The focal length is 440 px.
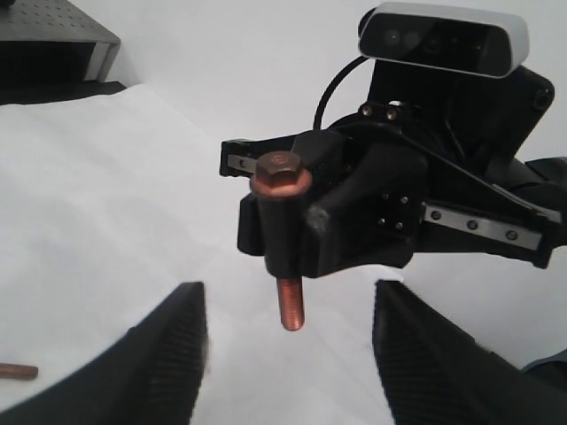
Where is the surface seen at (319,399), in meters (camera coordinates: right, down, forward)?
(0.036, 0.209, 0.446)

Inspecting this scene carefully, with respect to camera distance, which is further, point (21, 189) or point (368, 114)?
point (21, 189)

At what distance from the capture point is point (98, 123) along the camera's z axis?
0.623 metres

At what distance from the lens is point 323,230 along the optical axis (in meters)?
0.142

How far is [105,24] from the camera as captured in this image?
78.1 cm

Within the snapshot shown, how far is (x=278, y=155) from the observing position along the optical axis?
13.8cm

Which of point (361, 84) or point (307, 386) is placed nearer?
point (307, 386)

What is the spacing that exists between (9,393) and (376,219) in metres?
0.272

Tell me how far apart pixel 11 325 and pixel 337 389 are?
0.319 m

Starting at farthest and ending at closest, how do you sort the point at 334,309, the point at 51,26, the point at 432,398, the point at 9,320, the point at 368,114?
the point at 51,26 → the point at 334,309 → the point at 9,320 → the point at 368,114 → the point at 432,398

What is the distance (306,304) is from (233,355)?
15.9cm

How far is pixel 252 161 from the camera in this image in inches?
9.26

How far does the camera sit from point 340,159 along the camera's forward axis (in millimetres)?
206

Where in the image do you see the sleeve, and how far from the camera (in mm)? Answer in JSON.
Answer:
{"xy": [279, 230], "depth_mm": 139}

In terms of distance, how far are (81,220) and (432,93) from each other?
37.4cm

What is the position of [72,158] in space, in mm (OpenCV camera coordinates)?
(-254, -43, 527)

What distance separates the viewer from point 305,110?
740 mm

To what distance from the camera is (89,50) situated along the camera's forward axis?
0.725 metres
